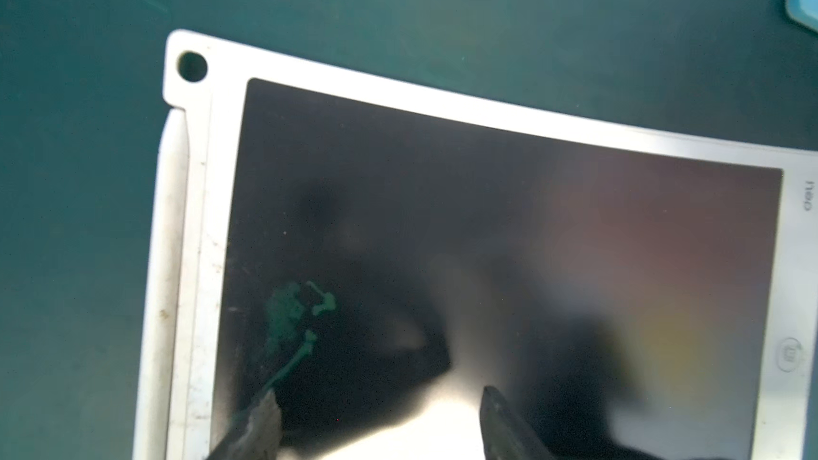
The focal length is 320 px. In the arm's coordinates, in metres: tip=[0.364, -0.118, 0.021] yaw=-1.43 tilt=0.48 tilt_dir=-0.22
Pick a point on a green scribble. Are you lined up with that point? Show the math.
Green scribble: pixel (295, 313)
Spot straight below the gripper: (374, 379)
Offset right in the image ≈ -0.025 m
Offset up in the image ≈ 0.021 m
Image right, in the arm's axes = (cos(yaw), sin(yaw)) = (cos(-1.43), sin(-1.43)) = (0.140, -0.990)
Image up, in the arm's axes = (-sin(yaw), cos(yaw)) = (0.990, 0.140)
Move = offset right · image right + offset up · image up = -0.025 · (0.140, -0.990) + 0.021 · (0.990, 0.140) = (0.017, 0.028) m
New position = tip + move = (0.364, -0.118) + (0.017, 0.028) = (0.381, -0.090) m
Length of the move = √(0.017² + 0.028²) = 0.033 m
Lined up (within 0.02 m)? 0.033 ≥ 0.02, so no
